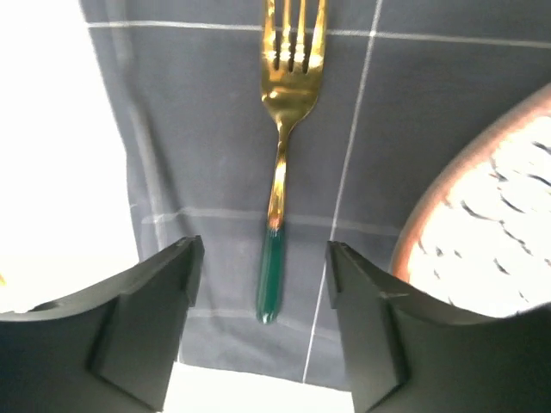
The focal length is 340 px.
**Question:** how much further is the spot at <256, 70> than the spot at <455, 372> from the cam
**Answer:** around 3.3 in

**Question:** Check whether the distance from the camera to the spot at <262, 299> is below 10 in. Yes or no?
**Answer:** yes

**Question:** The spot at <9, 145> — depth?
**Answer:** around 7.2 in

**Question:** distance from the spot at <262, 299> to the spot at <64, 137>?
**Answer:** around 5.8 in

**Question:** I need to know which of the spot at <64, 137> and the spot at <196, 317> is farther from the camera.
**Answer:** the spot at <196, 317>

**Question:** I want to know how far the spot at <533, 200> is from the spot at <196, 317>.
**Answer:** around 8.2 in

